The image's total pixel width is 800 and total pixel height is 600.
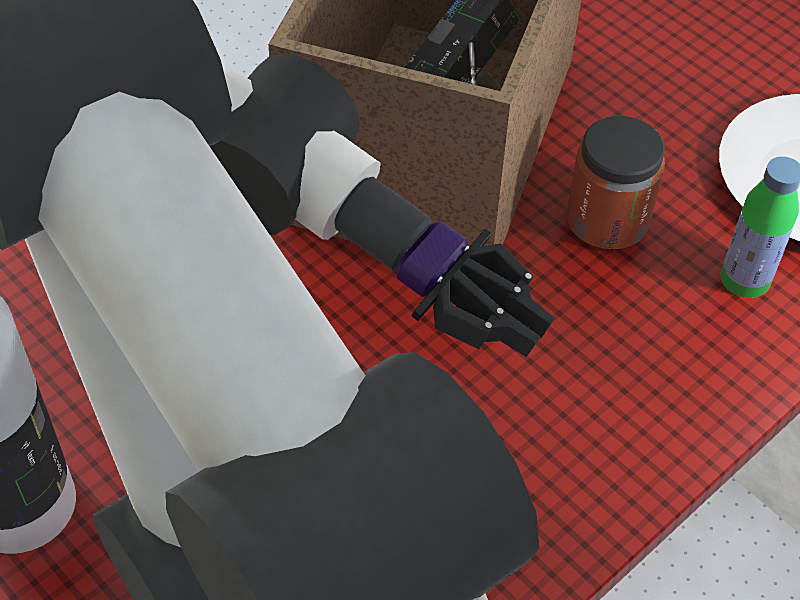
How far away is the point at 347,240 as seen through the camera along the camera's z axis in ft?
4.01

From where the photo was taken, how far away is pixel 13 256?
3.955 feet

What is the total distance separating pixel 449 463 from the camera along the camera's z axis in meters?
0.53

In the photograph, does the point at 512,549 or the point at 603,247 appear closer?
the point at 512,549

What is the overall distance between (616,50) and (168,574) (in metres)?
0.81

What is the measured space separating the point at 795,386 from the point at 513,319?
357mm

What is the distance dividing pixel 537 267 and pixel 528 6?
28.4cm

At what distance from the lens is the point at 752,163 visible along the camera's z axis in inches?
50.37

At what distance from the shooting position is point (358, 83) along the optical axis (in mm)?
1060

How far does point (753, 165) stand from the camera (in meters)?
1.28

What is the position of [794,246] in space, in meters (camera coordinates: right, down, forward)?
(0.364, -0.049, 1.228)

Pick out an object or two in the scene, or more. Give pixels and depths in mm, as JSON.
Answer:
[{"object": "bottle", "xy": [763, 230], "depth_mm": 1119}]

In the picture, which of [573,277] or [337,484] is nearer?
[337,484]

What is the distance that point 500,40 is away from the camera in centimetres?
125.4

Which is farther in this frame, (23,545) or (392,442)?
(23,545)

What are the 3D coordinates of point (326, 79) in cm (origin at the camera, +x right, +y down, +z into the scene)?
(-5.1, -15.4, 92.9)

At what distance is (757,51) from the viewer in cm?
138.4

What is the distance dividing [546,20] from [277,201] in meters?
0.32
